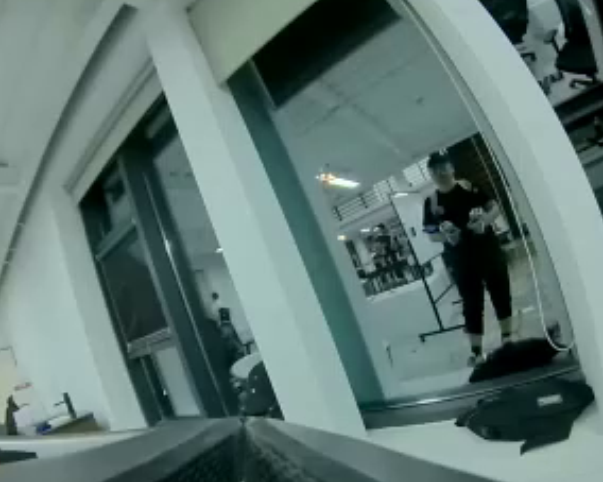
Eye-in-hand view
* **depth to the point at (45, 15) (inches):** 43
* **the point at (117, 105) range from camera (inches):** 62
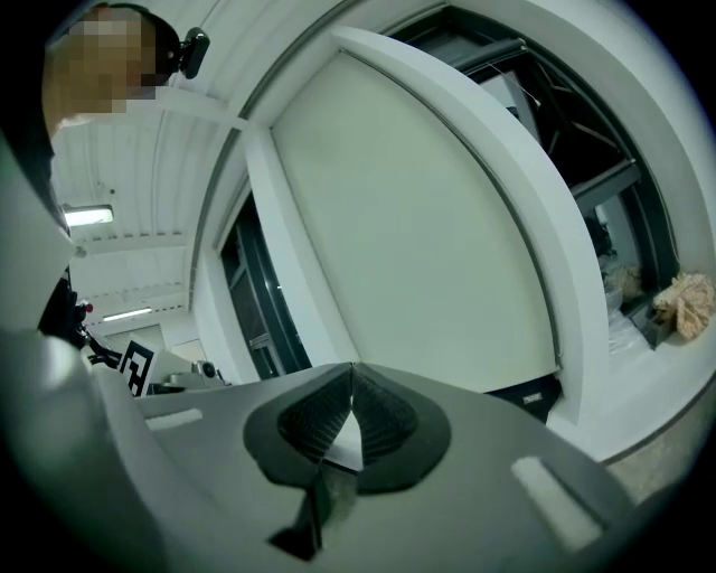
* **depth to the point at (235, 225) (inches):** 55
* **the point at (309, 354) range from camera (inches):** 27
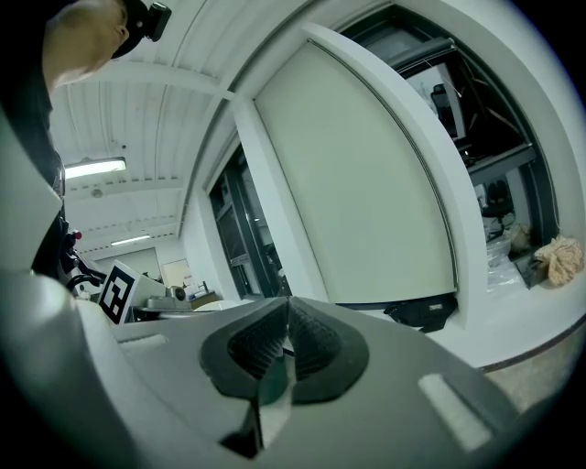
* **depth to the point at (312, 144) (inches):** 29
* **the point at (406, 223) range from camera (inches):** 20
